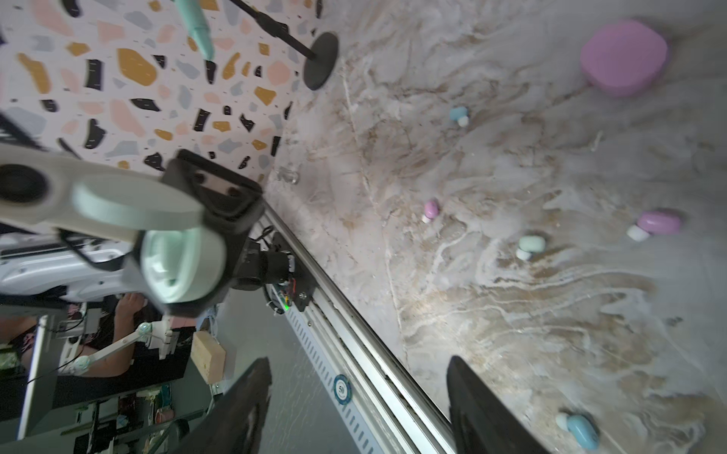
- Quick one: depth of pixel (163, 58)?
- Roughly 54.1 cm.
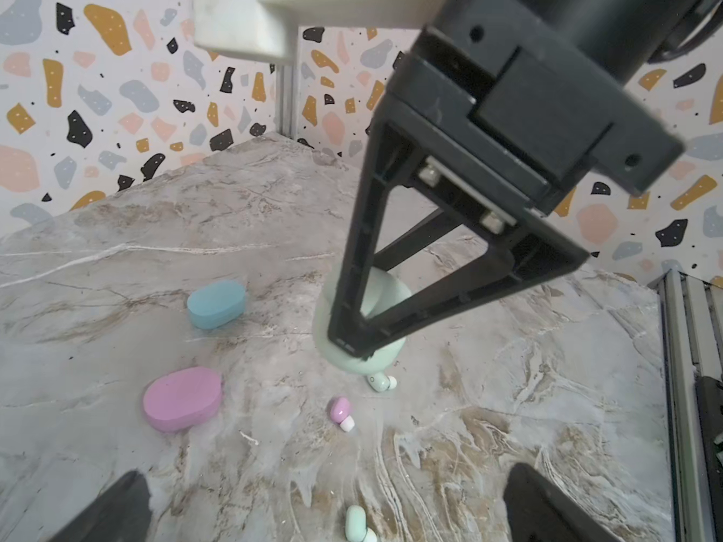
- Quick one: depth of pixel (384, 99)?
- Roughly 9.0 cm.
